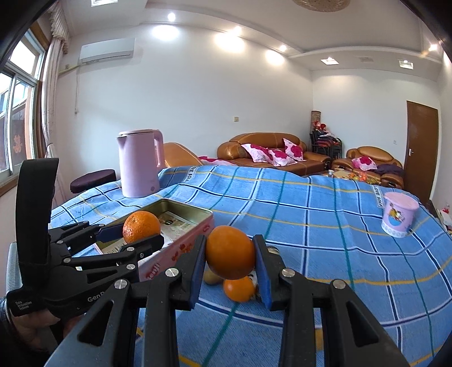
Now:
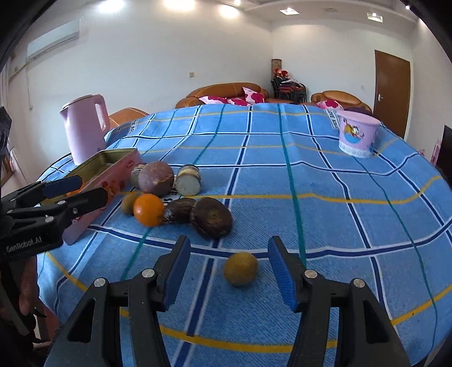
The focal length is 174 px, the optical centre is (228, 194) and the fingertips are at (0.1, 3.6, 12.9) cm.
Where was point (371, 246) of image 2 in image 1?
[399, 318]
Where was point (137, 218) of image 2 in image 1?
[227, 293]
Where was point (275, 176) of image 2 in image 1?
[336, 261]
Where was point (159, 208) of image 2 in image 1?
[252, 289]
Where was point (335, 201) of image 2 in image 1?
[379, 285]
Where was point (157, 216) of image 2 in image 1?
[249, 295]
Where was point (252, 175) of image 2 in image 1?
[318, 258]
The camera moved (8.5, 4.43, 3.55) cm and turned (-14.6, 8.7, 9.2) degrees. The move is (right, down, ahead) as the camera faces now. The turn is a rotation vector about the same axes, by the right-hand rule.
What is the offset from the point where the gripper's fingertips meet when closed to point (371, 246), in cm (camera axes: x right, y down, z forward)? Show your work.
Match in image 1: (399, 318)
Lens distortion: too large to triangulate
Depth by eye ≈ 12.4 cm
Right of the camera ≈ 14.5 cm
Down from the camera ≈ 5.3 cm
Offset = (right, down, depth) − fingertips = (14.5, 5.3, 12.4) − (0.1, 3.6, 12.9) = (14.4, 1.7, -0.5) cm
If I closed now, would that point be between the fingertips? no
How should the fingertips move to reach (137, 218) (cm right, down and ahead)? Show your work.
Match in image 1: (227, 293)
Lens distortion: too large to triangulate
Depth by eye ≈ 17.2 cm
Right of the camera ≈ -10.0 cm
Down from the camera ≈ 2.7 cm
Offset = (right, down, depth) − fingertips = (-10.0, 2.7, 17.2) − (0.1, 3.6, 12.9) = (-10.1, -0.9, 4.3) cm
If I closed now, would that point be between the fingertips? no
